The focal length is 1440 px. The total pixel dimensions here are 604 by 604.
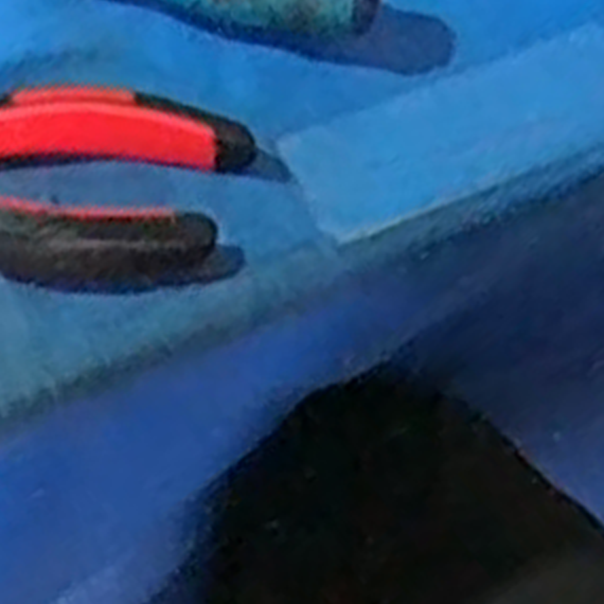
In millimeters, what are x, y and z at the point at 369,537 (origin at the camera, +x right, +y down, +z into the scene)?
(30, 104, 639)

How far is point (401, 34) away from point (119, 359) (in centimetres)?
14.5

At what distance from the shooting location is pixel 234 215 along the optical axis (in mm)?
405

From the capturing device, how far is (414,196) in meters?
0.415

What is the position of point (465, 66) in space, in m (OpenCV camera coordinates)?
(0.049, -0.070, 0.450)

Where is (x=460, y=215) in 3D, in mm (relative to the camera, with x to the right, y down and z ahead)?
(44, -24, 416)

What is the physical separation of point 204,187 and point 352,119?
0.053 meters

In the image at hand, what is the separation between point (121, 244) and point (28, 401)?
0.159 feet

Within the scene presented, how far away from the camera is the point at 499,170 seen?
42.6cm

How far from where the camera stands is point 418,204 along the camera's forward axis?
1.354 ft

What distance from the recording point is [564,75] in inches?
17.77

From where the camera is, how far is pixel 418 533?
24.78 inches

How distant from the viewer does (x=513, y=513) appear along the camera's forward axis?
604mm

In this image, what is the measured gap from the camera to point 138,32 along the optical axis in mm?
436

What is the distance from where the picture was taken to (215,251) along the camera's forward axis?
0.395 meters

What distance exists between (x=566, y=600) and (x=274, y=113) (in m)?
0.281

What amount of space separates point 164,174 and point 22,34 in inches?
2.56

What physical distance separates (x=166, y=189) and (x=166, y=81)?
40 mm
